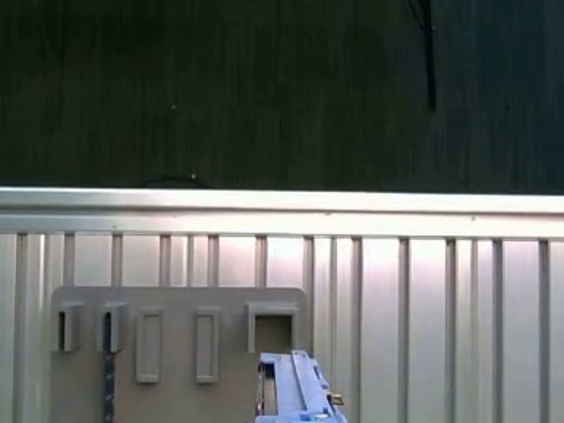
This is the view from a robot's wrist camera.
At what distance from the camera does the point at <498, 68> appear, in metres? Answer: ~1.37 m
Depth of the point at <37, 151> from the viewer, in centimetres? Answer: ~130 cm
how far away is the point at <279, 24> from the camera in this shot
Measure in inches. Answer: ~53 in
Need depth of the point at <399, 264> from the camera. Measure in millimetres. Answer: ~487 mm
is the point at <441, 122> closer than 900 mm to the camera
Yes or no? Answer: no
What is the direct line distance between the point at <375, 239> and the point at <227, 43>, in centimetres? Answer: ~97 cm
